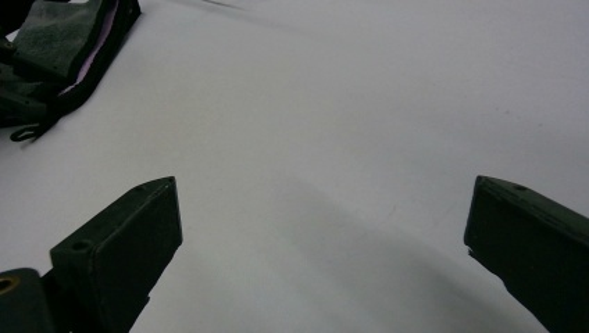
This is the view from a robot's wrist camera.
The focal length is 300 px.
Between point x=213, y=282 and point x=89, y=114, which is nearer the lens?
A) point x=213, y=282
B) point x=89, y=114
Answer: A)
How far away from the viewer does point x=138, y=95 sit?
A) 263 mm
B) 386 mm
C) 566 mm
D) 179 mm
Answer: A)
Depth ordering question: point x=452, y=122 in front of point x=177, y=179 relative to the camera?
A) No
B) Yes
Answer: B)
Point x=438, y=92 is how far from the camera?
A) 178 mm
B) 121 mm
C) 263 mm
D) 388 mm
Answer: A)
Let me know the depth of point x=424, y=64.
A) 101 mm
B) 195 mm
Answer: B)
